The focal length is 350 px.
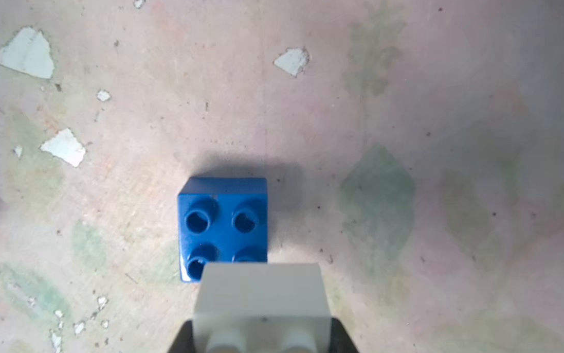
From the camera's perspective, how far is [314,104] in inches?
5.37

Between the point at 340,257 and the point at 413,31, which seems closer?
the point at 413,31

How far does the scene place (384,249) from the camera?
6.09 inches

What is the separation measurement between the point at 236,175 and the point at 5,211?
0.320 feet

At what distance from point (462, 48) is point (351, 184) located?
65mm

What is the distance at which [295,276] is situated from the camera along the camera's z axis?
0.097 metres

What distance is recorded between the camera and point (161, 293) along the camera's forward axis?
0.152 metres

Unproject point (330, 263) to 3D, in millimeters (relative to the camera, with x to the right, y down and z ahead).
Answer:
(20, 33, 154)

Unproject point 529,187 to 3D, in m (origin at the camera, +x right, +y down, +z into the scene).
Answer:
(0.100, 0.003, 0.153)

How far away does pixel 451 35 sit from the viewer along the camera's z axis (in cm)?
13.4

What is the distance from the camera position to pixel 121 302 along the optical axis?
0.496ft

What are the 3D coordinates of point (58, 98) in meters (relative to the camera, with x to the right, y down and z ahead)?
(-0.088, -0.029, 0.127)

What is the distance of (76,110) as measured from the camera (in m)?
0.129

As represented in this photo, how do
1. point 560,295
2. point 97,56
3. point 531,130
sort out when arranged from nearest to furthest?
point 97,56 < point 531,130 < point 560,295

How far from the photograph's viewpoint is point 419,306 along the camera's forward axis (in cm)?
16.3

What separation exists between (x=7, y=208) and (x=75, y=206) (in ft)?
0.093

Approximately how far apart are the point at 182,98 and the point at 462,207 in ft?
0.397

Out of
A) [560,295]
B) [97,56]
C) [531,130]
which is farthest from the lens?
[560,295]

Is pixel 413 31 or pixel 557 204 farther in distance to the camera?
pixel 557 204

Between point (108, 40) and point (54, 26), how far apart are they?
0.021 metres

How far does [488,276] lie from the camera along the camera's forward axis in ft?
0.530

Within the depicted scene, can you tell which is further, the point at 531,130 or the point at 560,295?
the point at 560,295

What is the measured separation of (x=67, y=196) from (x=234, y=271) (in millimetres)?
87
